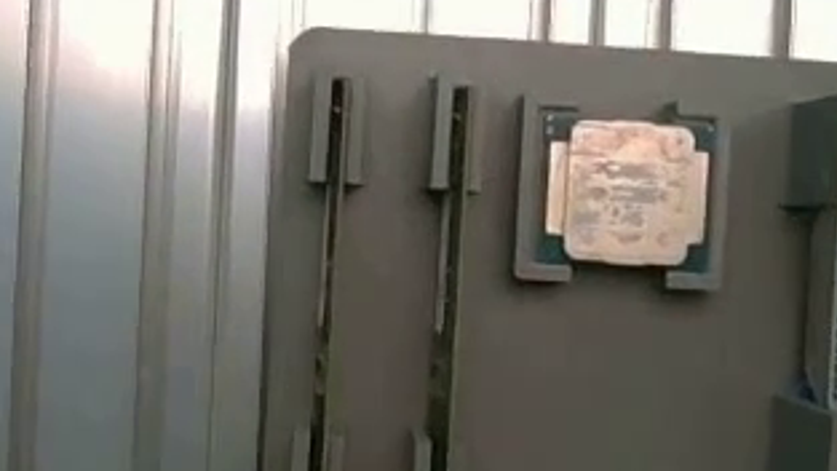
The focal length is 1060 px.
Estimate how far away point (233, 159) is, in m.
0.338
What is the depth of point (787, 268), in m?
0.336
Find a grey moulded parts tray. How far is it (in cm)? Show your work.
Pixel: (455, 384)
Edges: (267, 340), (796, 372)
Span in pixels = sqrt((796 - 267)^2 + (372 - 340)^2) = 530 px
Real span ≈ 16.9 cm
Distance from the camera = focal length * real span / span in pixels = 1060 * 16.9 / 530 = 33.8 cm
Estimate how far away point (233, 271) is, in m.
0.338
